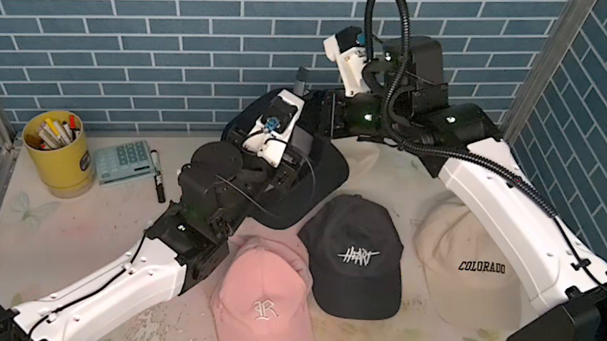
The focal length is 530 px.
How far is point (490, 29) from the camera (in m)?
1.06
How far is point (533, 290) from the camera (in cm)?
50.8
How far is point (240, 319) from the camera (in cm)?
88.8
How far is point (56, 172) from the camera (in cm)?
108.1
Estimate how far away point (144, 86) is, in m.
1.17
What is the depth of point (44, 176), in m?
1.08
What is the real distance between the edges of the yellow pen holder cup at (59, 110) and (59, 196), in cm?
18.0
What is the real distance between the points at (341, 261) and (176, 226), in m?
0.45
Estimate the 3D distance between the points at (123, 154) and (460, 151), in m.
0.79
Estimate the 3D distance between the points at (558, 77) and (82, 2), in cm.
98.5
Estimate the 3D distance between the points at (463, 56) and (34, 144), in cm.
89.8
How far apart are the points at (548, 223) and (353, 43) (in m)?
0.33
